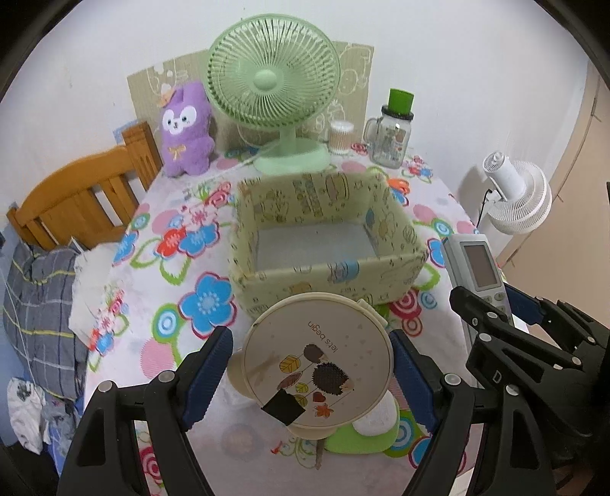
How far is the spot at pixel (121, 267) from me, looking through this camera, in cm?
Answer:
31.3
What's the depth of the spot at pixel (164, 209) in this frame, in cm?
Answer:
39.8
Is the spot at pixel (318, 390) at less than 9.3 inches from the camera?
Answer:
yes
